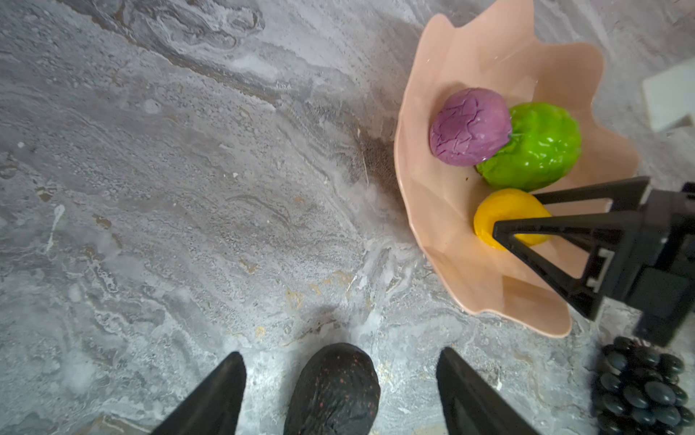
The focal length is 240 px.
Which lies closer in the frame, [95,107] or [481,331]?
[95,107]

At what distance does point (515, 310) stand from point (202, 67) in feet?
0.988

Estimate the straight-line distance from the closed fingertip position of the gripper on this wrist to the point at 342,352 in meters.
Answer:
0.082

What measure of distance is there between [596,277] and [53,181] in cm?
35.6

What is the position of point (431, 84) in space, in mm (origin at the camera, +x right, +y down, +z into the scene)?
(76, -109, 204)

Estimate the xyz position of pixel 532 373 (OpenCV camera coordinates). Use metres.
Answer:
(0.210, 0.151, 0.265)

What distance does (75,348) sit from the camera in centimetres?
15.5

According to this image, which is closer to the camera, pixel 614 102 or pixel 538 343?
pixel 538 343

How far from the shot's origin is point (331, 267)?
0.678 feet

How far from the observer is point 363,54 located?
227 mm

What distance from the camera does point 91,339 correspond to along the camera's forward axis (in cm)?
15.8

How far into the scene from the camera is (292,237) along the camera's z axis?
0.651 feet

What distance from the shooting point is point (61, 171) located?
158 mm

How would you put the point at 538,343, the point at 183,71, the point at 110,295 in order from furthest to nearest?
the point at 538,343 → the point at 183,71 → the point at 110,295

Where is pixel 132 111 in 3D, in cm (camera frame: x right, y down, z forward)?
(-14.7, -7.4, 17.2)

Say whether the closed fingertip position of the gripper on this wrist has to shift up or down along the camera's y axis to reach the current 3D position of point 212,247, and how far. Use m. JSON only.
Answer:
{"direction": "up", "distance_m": 0.035}

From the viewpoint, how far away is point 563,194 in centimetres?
20.8

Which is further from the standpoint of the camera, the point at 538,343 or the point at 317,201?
the point at 538,343

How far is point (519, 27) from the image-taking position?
0.210m

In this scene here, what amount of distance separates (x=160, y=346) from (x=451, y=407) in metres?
0.185

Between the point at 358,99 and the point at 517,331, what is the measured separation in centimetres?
28.0

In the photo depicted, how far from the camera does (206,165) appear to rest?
0.183 meters

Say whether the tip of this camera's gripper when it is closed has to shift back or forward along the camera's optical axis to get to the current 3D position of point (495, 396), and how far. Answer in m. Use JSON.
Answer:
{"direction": "back", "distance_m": 0.025}

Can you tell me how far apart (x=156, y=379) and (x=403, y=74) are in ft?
1.019

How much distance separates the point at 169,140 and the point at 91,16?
9.1 cm

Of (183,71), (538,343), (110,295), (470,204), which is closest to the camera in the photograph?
(110,295)

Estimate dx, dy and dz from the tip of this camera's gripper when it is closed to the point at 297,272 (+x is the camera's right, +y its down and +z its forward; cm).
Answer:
(-3.5, -1.4, 10.4)
